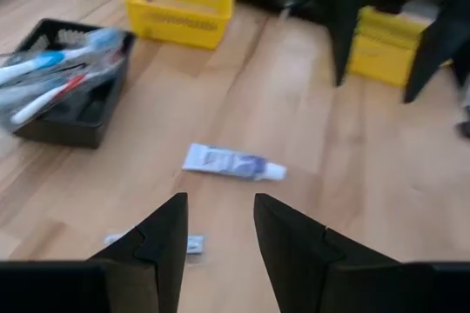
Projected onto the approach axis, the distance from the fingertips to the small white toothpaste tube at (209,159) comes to 18 cm.
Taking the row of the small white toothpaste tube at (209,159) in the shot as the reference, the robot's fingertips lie below it.
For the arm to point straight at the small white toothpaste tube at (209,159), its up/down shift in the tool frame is 4 cm down.
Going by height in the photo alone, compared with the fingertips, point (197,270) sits lower.
